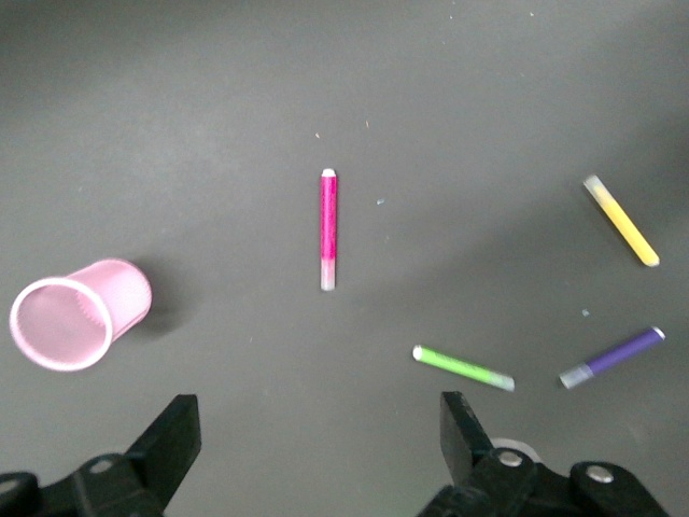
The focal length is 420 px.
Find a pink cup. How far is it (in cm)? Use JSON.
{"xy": [66, 318], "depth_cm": 44.5}
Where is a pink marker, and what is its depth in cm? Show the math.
Position in the image: (328, 180)
Edge pixels: (328, 169), (328, 290)
Apparent span = 290 - 169 = 121 px
Physical span ~ 13.6 cm
Distance = focal length * physical span / apparent span = 420 * 13.6 / 121 = 47.2 cm
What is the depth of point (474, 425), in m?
0.125
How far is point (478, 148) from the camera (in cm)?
45.9
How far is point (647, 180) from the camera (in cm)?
47.5
